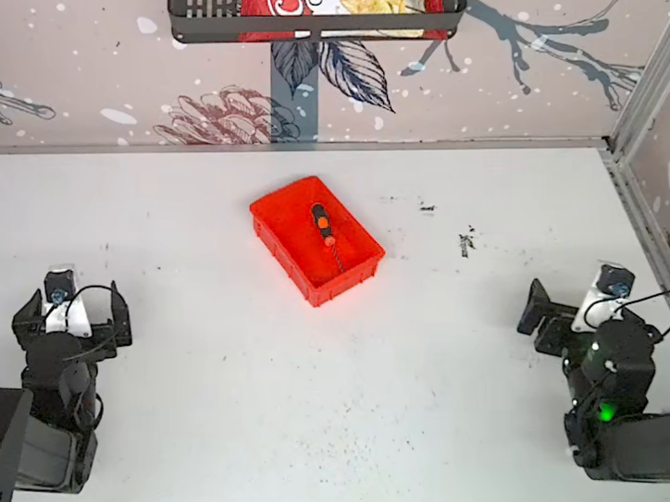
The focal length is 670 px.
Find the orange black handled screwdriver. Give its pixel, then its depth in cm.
(321, 217), 109.8 cm
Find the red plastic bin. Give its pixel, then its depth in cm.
(285, 224), 108.8 cm
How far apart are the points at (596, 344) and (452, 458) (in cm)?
26.0
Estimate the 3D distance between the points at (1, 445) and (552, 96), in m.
1.065
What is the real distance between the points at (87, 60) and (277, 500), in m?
0.750
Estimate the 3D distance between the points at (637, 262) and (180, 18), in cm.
80.8
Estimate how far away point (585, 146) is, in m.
1.254
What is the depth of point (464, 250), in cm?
109.1
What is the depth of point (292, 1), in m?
0.896
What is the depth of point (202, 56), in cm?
114.0
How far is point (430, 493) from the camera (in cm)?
85.5
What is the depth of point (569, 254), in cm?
108.2
